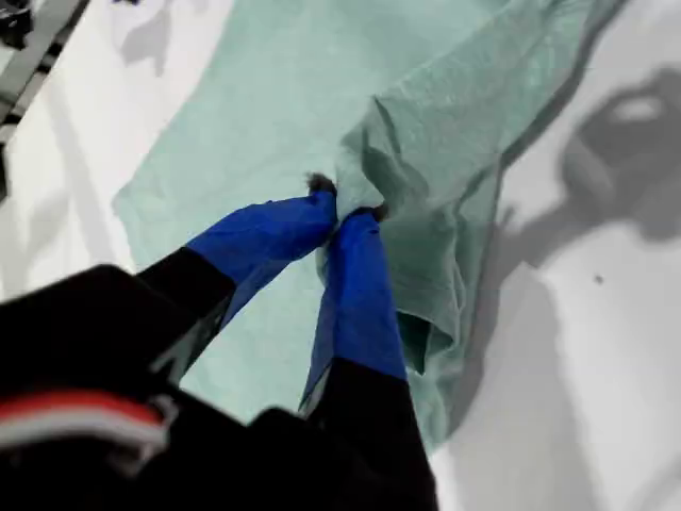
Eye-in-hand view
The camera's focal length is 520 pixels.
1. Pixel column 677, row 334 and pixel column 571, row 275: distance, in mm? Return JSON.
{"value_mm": 45}
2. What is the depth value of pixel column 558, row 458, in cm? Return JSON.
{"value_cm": 22.3}
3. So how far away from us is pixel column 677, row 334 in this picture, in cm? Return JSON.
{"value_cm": 20.8}
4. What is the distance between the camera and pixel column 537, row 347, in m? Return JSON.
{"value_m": 0.239}
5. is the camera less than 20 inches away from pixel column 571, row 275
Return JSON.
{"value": true}
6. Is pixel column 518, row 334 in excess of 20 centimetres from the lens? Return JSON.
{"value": true}
